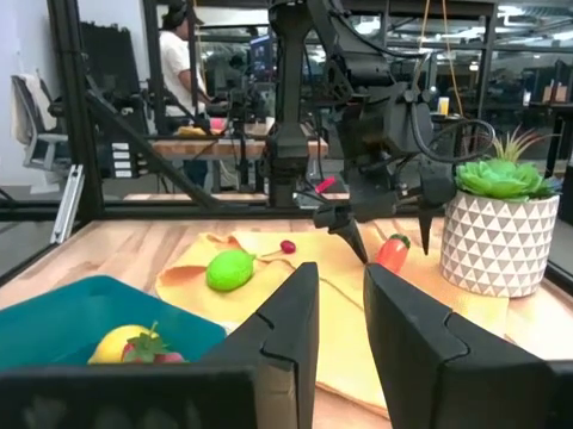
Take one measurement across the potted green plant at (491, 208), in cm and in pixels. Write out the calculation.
Actual size ≈ 12.4 cm
Edges: (450, 201), (555, 221)
Size in pixels = sqrt((555 - 450)^2 + (221 - 201)^2) = 107 px
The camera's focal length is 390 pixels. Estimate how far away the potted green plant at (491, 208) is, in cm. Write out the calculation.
Distance = focal length * actual size / size in pixels = 390 * 12.4 / 107 = 45.2 cm
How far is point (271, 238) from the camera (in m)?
0.63
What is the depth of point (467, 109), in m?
4.66
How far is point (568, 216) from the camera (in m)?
3.43
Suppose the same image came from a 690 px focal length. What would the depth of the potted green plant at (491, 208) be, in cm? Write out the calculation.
Distance = focal length * actual size / size in pixels = 690 * 12.4 / 107 = 80.0 cm
